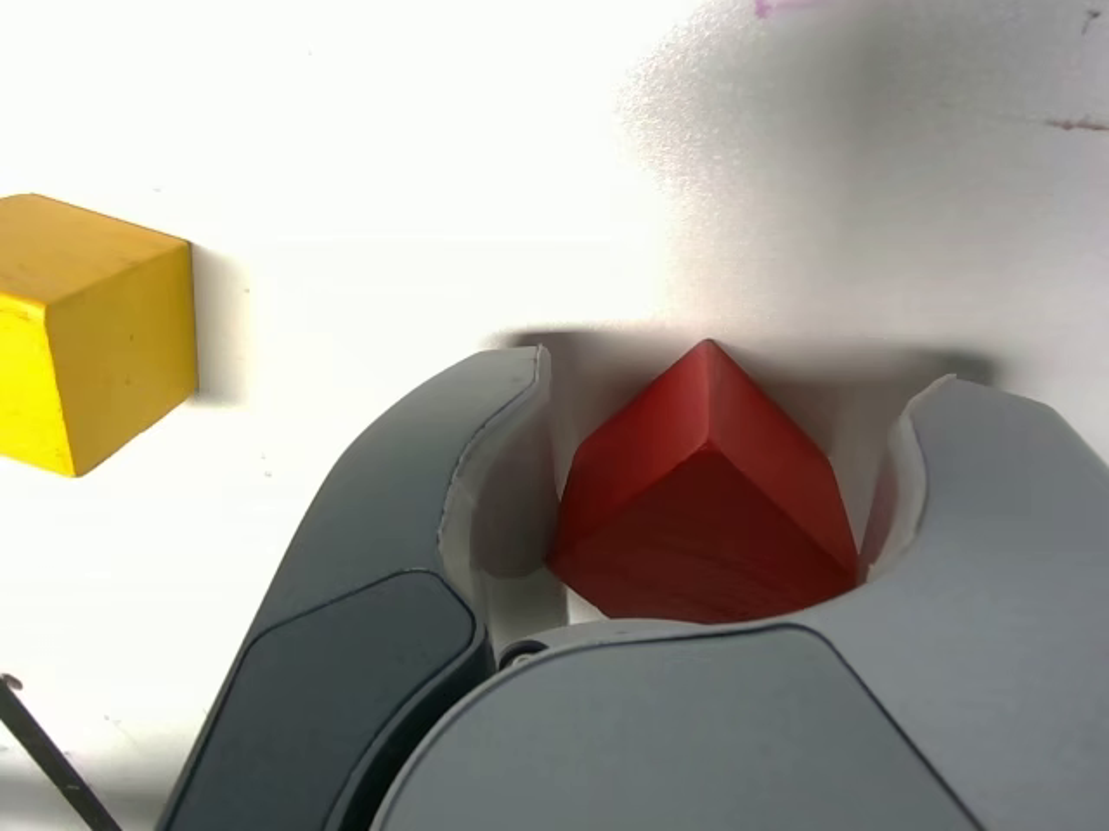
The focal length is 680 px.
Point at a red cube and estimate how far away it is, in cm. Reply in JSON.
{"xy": [707, 492], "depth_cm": 10.7}
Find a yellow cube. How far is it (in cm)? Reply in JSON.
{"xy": [90, 331], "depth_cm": 13.0}
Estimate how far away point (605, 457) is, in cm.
13.0
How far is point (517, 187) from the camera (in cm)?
13.0
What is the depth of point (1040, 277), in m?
0.118
